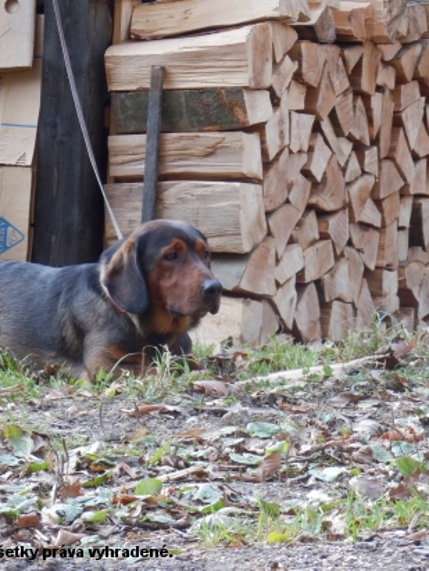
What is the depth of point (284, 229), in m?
7.027
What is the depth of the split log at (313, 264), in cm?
753.1
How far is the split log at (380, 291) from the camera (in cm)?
836.7
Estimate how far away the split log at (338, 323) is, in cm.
781.2
